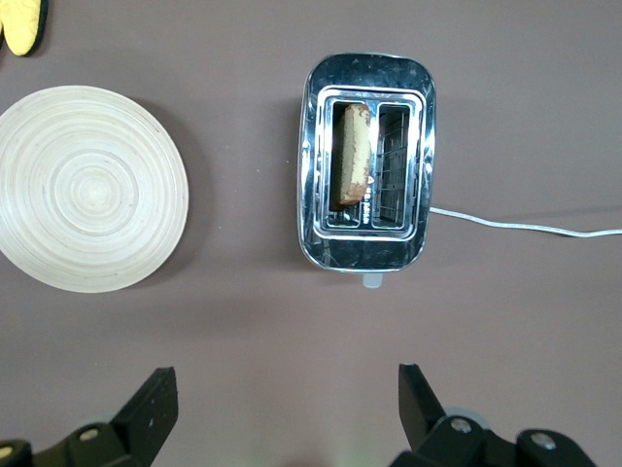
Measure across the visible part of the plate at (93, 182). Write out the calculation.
Real size ≈ 30.0 cm
Edges: (94, 88), (94, 292)
Size in the image = 292 - 88 = 204 px
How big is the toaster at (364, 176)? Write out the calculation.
Real size ≈ 24.4 cm
Edges: (361, 272), (370, 53)
Size in the image = sqrt((370 - 361)^2 + (272 - 53)^2) = 219 px
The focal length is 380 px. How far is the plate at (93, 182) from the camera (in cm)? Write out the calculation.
Distance from the camera = focal length * real size / size in the image = 380 * 30.0 / 204 = 55.9 cm
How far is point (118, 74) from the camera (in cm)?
56.8
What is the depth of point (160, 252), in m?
0.565
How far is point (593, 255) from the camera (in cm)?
64.3
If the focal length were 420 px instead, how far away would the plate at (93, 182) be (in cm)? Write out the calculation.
Distance from the camera = focal length * real size / size in the image = 420 * 30.0 / 204 = 61.8 cm
